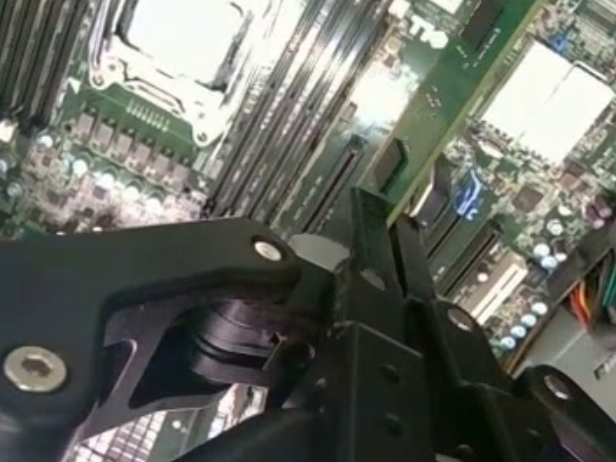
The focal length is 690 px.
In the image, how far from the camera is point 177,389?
10.3cm

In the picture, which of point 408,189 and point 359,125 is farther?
point 359,125

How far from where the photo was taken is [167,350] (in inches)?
4.16

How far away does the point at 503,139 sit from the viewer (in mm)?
327

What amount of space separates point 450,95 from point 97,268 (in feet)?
0.345

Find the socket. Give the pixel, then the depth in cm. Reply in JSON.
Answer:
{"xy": [191, 4], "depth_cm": 31.2}

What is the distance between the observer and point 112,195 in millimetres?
373

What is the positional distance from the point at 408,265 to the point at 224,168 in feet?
0.723

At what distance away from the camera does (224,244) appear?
0.113 metres

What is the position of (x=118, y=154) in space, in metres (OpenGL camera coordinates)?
(-0.097, 0.039, -0.360)

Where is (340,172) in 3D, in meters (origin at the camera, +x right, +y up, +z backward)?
(0.016, 0.028, -0.341)

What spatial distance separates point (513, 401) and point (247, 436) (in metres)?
0.042

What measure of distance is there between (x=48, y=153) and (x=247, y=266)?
0.287 m

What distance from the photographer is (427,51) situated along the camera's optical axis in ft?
1.034

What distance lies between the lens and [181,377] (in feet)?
0.343

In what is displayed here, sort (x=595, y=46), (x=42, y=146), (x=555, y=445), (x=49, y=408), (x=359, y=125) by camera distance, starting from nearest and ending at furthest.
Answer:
(x=49, y=408), (x=555, y=445), (x=595, y=46), (x=359, y=125), (x=42, y=146)

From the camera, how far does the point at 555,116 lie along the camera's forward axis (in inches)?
12.29

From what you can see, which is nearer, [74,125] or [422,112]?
[422,112]

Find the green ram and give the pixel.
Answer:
(469, 74)
